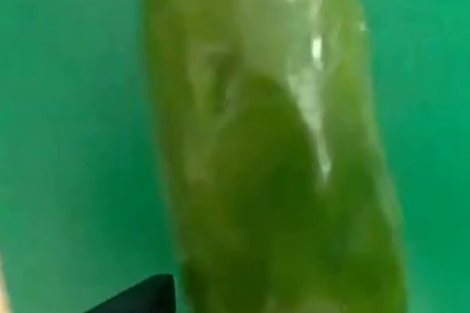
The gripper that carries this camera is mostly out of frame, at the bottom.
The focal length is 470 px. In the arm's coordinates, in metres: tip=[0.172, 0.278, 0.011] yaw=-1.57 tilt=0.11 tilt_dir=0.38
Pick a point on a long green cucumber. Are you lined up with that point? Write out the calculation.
Long green cucumber: at (283, 223)
Spot straight below the gripper: (343, 304)
Offset right in the picture ≈ -0.014 m
Offset up in the picture ≈ 0.020 m
Picture right, in the arm's axes = (cos(yaw), sin(yaw)) = (cos(-1.57), sin(-1.57)) = (0.001, -1.000)
Picture up, in the arm's axes = (-sin(yaw), cos(yaw)) = (1.000, 0.001)
Move = offset right * picture right + offset up * picture up = -0.014 * (0.001, -1.000) + 0.020 * (1.000, 0.001) = (0.020, 0.014) m
Target = tip + move = (0.172, 0.278) + (0.020, 0.014) = (0.192, 0.292) m
Length of the move = sqrt(0.020^2 + 0.014^2) = 0.024 m
Lined up (within 0.02 m)? 0.024 >= 0.02, so no
